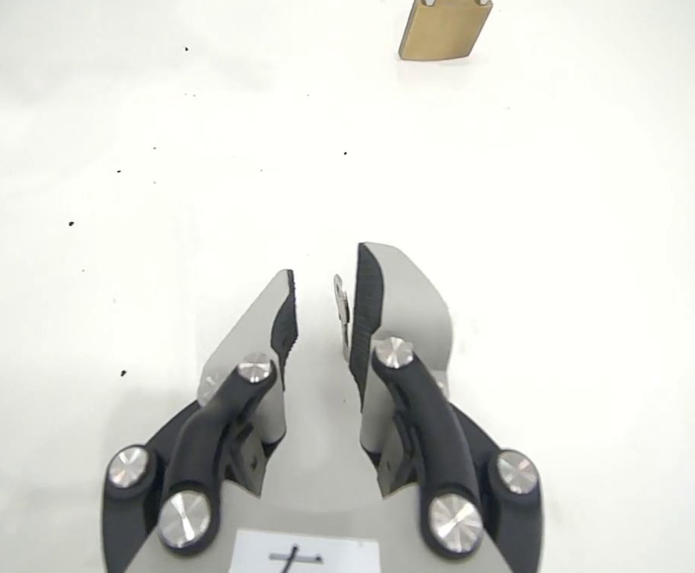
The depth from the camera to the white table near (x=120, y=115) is seventeen centimetres.
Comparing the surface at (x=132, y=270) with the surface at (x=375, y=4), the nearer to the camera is the surface at (x=132, y=270).
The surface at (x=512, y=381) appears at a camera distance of sixteen centimetres.
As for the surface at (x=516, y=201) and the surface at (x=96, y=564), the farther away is the surface at (x=516, y=201).
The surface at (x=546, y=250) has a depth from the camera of eighteen centimetres.
